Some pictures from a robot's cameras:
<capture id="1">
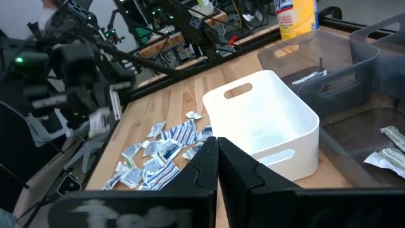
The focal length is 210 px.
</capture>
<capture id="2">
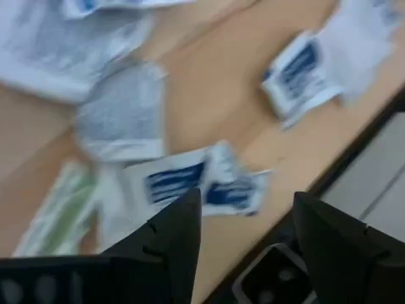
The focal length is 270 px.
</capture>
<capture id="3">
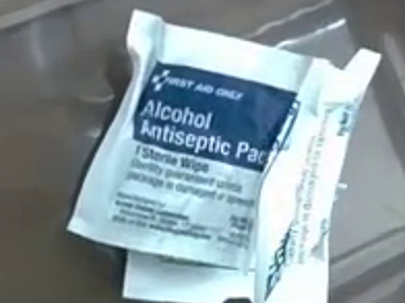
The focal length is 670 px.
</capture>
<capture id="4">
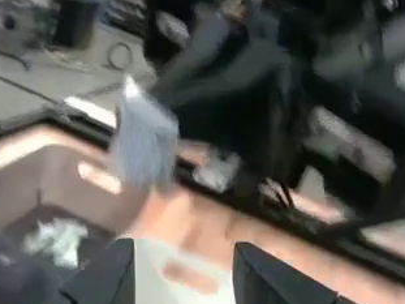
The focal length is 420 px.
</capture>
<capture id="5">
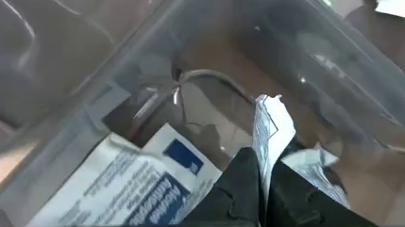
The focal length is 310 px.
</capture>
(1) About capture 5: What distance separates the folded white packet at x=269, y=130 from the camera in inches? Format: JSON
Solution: {"value_in": 3.4}
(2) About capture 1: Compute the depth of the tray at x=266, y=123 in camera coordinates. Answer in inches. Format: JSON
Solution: {"value_in": 15.1}
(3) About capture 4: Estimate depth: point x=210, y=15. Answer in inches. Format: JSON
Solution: {"value_in": 9.1}
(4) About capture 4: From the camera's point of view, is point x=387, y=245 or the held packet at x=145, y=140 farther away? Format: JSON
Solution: {"value": "point x=387, y=245"}
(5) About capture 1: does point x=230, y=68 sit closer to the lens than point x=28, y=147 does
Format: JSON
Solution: {"value": true}
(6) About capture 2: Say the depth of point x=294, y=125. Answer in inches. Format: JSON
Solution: {"value_in": 6.9}
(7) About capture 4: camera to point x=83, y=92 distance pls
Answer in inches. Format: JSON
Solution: {"value_in": 142.6}
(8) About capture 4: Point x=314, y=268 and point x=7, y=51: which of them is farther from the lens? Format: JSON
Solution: {"value": "point x=7, y=51"}
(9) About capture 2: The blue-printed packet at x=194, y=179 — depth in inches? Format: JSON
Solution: {"value_in": 5.8}
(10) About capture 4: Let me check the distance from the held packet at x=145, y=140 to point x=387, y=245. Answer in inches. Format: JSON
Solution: {"value_in": 26.3}
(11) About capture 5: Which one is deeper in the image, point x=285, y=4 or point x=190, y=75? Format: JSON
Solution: {"value": "point x=190, y=75"}
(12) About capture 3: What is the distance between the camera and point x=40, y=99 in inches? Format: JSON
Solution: {"value_in": 6.1}
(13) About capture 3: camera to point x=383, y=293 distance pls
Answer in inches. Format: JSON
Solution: {"value_in": 6.9}
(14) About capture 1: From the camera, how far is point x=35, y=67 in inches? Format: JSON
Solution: {"value_in": 13.9}
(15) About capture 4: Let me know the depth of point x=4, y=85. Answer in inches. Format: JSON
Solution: {"value_in": 123.7}
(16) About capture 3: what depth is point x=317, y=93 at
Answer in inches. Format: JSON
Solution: {"value_in": 5.5}
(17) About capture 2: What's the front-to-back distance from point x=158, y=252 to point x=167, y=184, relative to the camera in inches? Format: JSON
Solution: {"value_in": 3.1}
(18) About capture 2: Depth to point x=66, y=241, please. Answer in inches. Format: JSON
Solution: {"value_in": 5.1}
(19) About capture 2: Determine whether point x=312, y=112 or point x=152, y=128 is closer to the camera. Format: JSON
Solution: {"value": "point x=152, y=128"}
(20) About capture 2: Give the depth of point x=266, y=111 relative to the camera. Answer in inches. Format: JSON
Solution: {"value_in": 6.5}
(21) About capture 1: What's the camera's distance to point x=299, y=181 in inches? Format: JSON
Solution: {"value_in": 10.5}
